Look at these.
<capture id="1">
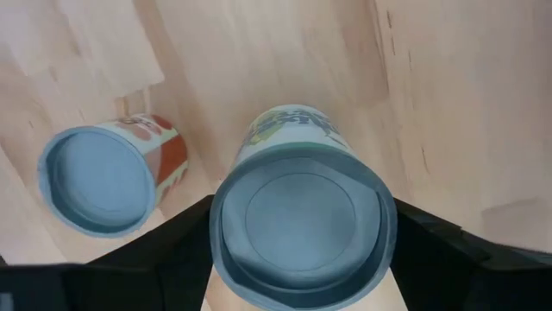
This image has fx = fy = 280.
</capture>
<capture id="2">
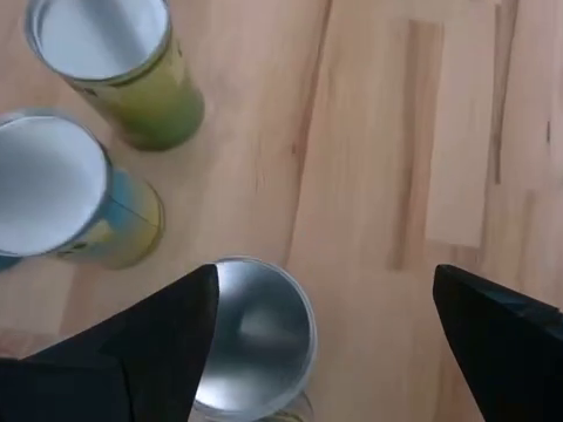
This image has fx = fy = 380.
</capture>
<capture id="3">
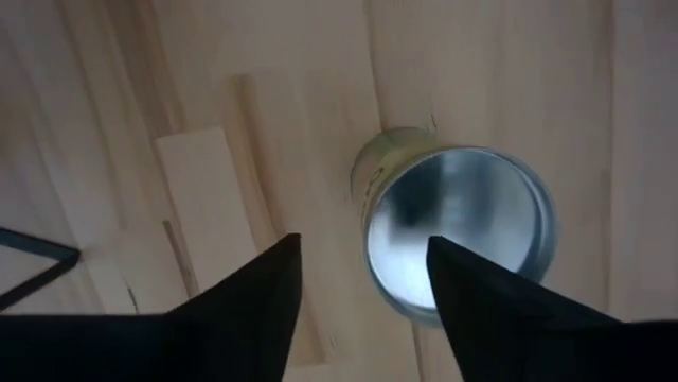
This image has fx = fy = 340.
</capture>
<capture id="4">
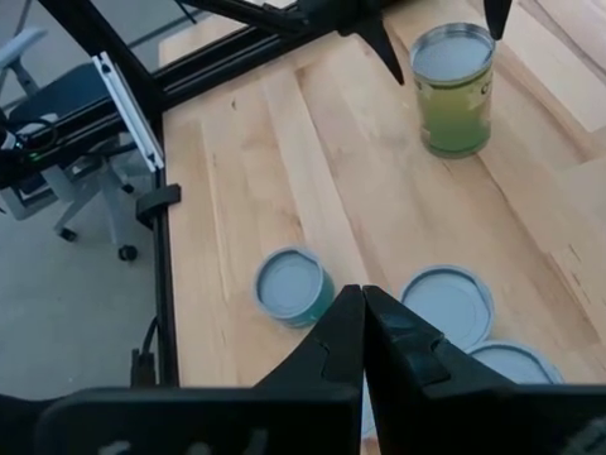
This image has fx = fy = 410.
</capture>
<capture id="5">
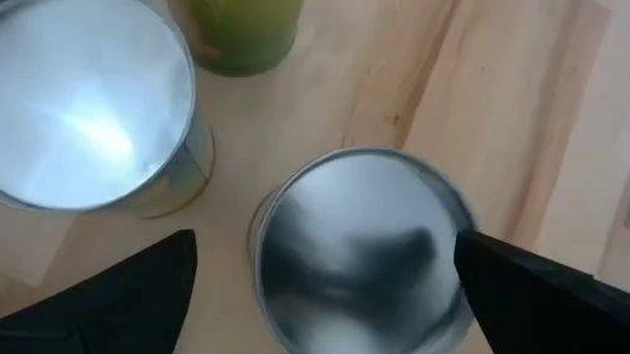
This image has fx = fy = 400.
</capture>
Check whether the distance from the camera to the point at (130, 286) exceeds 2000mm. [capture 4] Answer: no
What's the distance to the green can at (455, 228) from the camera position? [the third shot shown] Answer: roughly 123mm
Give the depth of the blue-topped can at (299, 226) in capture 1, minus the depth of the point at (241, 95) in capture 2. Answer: -189mm
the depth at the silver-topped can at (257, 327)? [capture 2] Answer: roughly 161mm
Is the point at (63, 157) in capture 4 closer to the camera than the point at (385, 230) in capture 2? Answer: no
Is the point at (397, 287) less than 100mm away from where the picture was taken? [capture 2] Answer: no
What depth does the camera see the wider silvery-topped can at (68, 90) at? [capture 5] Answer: roughly 102mm
